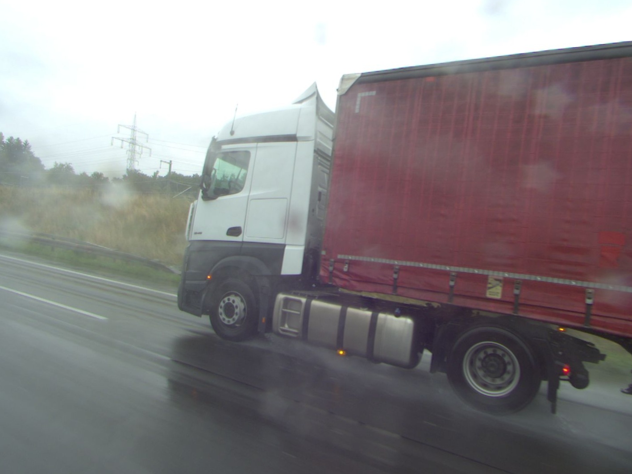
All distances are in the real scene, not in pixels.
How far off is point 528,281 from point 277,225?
11.3 ft

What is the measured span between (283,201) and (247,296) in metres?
1.51

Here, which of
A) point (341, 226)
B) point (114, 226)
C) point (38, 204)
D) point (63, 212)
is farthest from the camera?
point (38, 204)

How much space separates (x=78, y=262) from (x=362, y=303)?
16926 mm

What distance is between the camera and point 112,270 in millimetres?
17543

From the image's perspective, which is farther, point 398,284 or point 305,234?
point 305,234

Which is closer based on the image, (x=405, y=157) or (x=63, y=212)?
(x=405, y=157)

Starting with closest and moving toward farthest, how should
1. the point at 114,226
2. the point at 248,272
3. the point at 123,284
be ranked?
1. the point at 248,272
2. the point at 123,284
3. the point at 114,226

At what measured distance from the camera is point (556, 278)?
480 cm

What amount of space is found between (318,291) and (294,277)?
404mm

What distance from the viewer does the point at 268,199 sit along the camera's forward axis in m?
6.80

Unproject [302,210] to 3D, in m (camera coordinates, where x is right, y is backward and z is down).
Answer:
(-0.20, -6.45, -0.36)

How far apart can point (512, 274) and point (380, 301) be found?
1.62 meters

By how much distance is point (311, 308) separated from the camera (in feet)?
20.1

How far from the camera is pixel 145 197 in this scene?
31261mm

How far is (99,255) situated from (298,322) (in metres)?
15.2

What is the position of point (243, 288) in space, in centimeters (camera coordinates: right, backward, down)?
(-114, -680, 77)

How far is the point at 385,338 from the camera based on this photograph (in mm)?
5532

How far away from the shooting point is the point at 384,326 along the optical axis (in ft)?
18.2

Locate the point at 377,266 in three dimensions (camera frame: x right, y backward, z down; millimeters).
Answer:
(791, -5666, 360)

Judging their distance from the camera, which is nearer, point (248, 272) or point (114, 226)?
point (248, 272)

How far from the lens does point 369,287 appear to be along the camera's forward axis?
5654mm

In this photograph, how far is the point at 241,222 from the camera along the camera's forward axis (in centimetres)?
698
